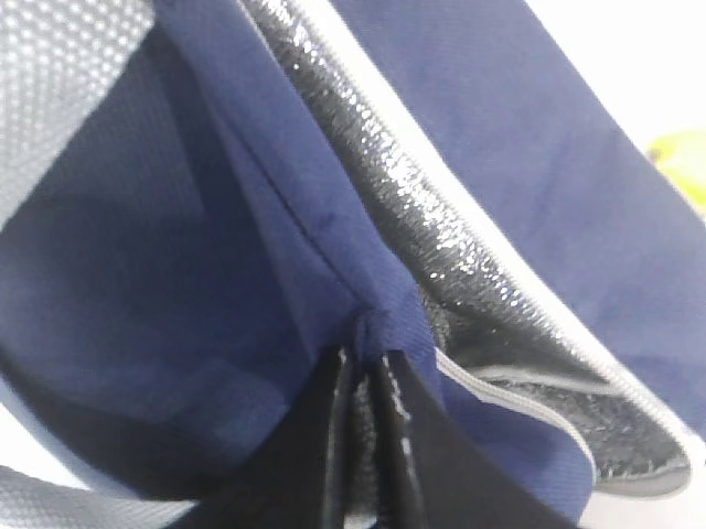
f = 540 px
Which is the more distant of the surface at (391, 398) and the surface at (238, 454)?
The surface at (238, 454)

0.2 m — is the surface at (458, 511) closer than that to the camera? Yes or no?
Yes

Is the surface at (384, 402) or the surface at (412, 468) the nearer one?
The surface at (412, 468)

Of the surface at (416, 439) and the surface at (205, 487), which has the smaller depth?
The surface at (416, 439)

